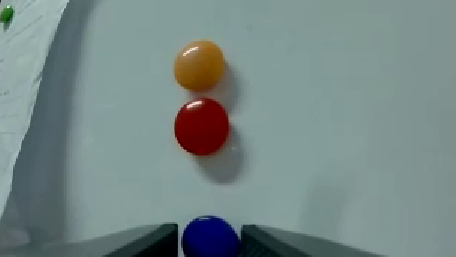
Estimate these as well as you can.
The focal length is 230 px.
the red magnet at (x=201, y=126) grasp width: 1 inch
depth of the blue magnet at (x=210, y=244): 4 inches
